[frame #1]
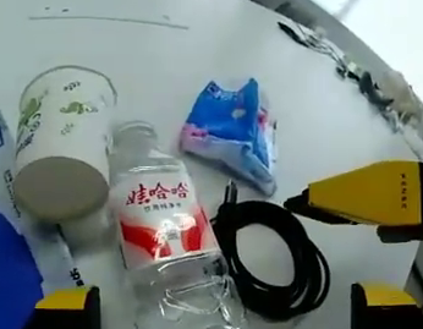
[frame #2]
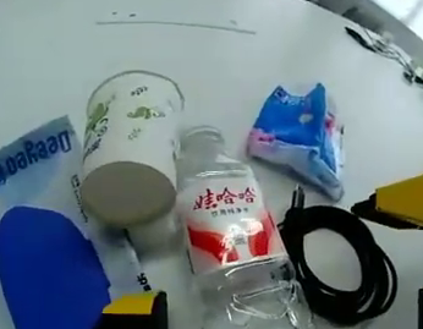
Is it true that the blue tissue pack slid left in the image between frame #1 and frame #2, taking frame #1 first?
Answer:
no
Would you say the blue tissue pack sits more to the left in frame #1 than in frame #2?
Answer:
yes
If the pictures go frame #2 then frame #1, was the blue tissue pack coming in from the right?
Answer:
yes
